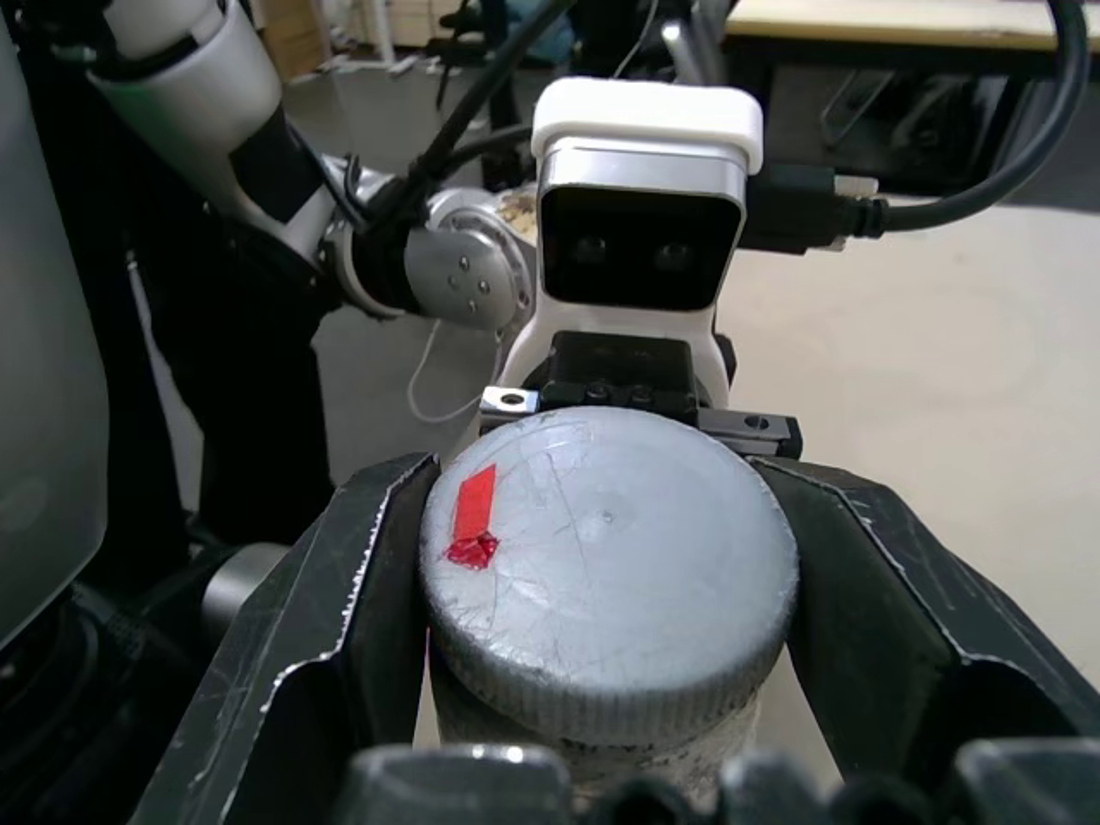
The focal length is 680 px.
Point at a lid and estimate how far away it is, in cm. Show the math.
Position in the image: (609, 566)
Opposite edges: (423, 576), (796, 576)
Apparent size = 796 − 423 = 373 px
Physical size ≈ 4.3 cm
Distance from the camera = focal length × physical size / apparent size = 680 × 4.3 / 373 = 7.8 cm
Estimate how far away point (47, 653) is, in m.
0.290
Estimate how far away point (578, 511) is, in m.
0.083
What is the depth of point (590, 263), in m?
0.150
